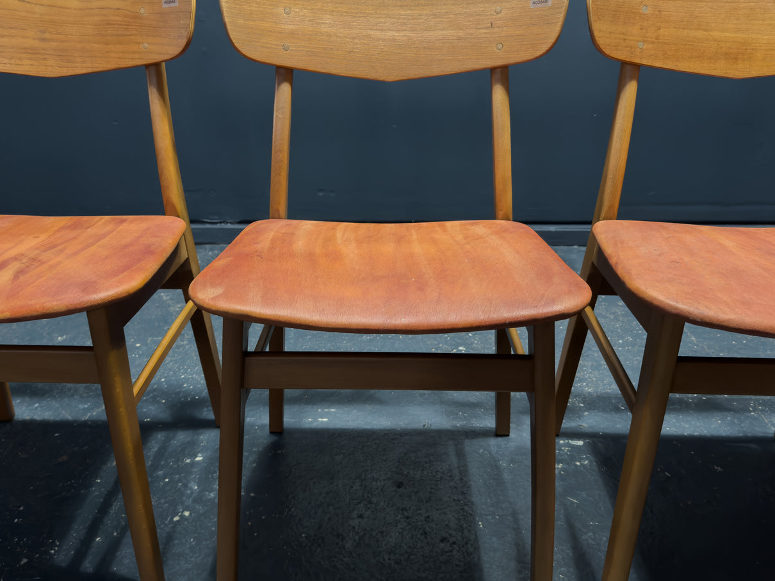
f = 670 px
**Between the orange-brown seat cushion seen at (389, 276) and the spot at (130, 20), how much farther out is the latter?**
0.205 meters

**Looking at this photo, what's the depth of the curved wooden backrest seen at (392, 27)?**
0.997 meters

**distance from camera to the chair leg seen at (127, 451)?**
0.778 meters

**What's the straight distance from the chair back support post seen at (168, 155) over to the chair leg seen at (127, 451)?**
0.421 meters

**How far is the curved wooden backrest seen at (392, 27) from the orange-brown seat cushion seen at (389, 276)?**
0.436 meters

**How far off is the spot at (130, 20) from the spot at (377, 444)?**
0.756 meters

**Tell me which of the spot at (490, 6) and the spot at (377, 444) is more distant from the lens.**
the spot at (377, 444)

